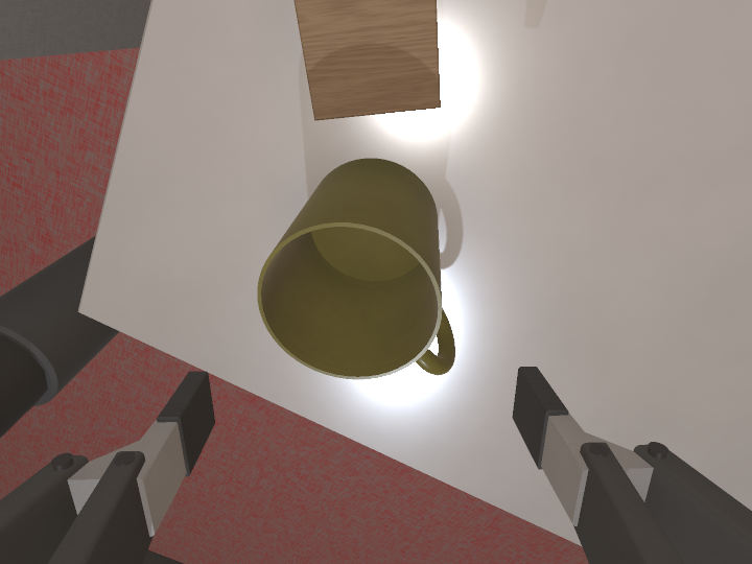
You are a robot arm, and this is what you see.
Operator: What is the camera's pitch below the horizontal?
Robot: approximately 59 deg
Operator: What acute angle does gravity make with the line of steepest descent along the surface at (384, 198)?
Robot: approximately 0 deg
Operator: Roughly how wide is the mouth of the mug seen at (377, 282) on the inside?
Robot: approximately 8 cm
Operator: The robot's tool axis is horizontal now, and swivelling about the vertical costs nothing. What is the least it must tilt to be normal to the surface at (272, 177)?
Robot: approximately 90 deg
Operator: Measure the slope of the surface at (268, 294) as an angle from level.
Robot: approximately 90 deg
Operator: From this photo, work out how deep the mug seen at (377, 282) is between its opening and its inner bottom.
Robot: approximately 9 cm
